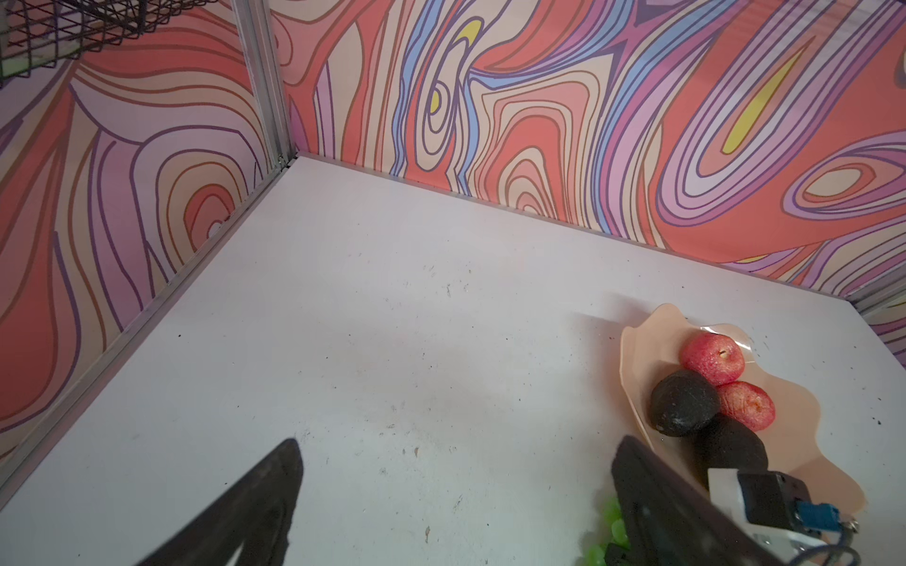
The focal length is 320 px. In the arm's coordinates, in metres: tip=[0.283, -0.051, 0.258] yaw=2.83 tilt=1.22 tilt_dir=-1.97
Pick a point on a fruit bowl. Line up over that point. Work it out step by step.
Fruit bowl: pixel (652, 343)
Spot straight below the gripper: (389, 545)
Gap right in the image ≈ 0.319 m
Gap up in the image ≈ 0.195 m
Image right, in the arm's axes = (cos(yaw), sin(yaw)) = (cos(2.83), sin(2.83)) = (-0.952, 0.307)
Image up, in the arm's axes = (-sin(yaw), cos(yaw)) = (-0.307, -0.952)
Move = gap right * image right + gap up * image up = 0.319 * (-0.952, 0.307) + 0.195 * (-0.307, -0.952) = (-0.364, -0.088) m
New position = tip + move = (0.283, -0.051) + (-0.364, -0.088) = (-0.081, -0.139) m
Length of the move = sqrt((-0.364)^2 + (-0.088)^2) = 0.374 m
Lined up to begin with (within 0.02 m)? 0.374 >= 0.02, so no
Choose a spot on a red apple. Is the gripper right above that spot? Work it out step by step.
Red apple: pixel (747, 403)
Spot straight below the gripper: (389, 545)
Gap right in the image ≈ 0.390 m
Gap up in the image ≈ 0.115 m
Image right, in the arm's axes = (cos(yaw), sin(yaw)) = (cos(2.83), sin(2.83)) = (-0.952, 0.307)
Image up, in the arm's axes = (-sin(yaw), cos(yaw)) = (-0.307, -0.952)
Move = gap right * image right + gap up * image up = 0.390 * (-0.952, 0.307) + 0.115 * (-0.307, -0.952) = (-0.407, 0.010) m
New position = tip + move = (0.283, -0.051) + (-0.407, 0.010) = (-0.124, -0.041) m
Length of the move = sqrt((-0.407)^2 + 0.010^2) = 0.407 m
Lined up (within 0.02 m)? 0.407 >= 0.02, so no
